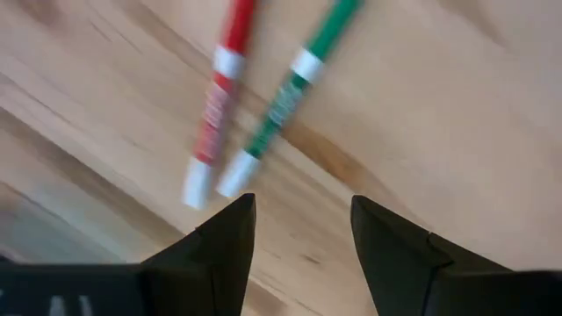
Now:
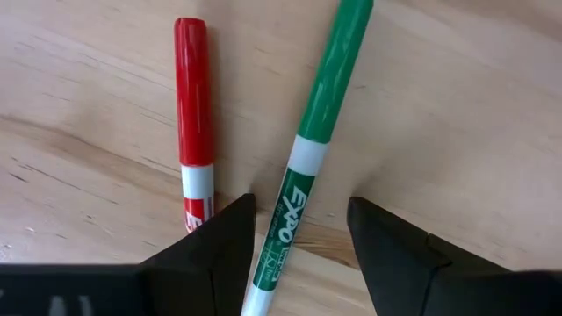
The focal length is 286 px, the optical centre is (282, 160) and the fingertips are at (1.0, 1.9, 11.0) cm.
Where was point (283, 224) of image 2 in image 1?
[275, 107]
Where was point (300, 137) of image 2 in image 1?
[307, 51]
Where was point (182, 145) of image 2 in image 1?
[224, 33]
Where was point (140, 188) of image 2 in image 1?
[181, 59]
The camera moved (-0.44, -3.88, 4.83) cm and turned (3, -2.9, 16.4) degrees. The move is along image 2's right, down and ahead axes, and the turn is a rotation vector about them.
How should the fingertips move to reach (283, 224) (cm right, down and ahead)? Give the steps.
In image 1: (275, 107)
Lens distortion: small
Without the rotation = (275, 107) rotated by (-3, 2.9, -16.4) degrees = (277, 124)
Shift in y = 124 - 224 = -100 px
Pixels from centre = 124 - 160 = -36 px
Depth = (focal length · move down - pixels from centre · move ahead) / shift = (286 · (-3.88) - (-36) · 4.83) / (-100) = (-1109.68 - (-173.88)) / (-100) = -935.8 / (-100) = 9.4 cm
Right of the camera = (x - centre x) · depth / focal length = (283 - 282) · 9.4 / 286 = 0.0 cm
Down from the camera = (y - centre y) · depth / focal length = (224 - 160) · 9.4 / 286 = 2.1 cm
From the fingertips = (right, down, depth) - fingertips = (0.0, 2.1, 9.4) - (1.0, 1.9, 11.0) = (-1.0, 0.2, -1.6) cm
Is that point where the fingertips would close? yes
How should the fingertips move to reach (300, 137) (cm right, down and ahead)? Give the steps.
In image 1: (307, 51)
Lens distortion: small
Without the rotation = (307, 51) rotated by (-3, 2.9, -16.4) degrees = (292, 63)
Shift in y = 63 - 137 = -74 px
Pixels from centre = 63 - 160 = -97 px
Depth = (focal length · move down - pixels from centre · move ahead) / shift = (286 · (-3.88) - (-97) · 4.83) / (-74) = (-1109.68 - (-468.51)) / (-74) = -641.17 / (-74) = 8.7 cm
Right of the camera = (x - centre x) · depth / focal length = (300 - 282) · 8.7 / 286 = 0.5 cm
Down from the camera = (y - centre y) · depth / focal length = (137 - 160) · 8.7 / 286 = -0.7 cm
From the fingertips = (right, down, depth) - fingertips = (0.5, -0.7, 8.7) - (1.0, 1.9, 11.0) = (-0.5, -2.6, -2.3) cm
Is that point where the fingertips would close? no
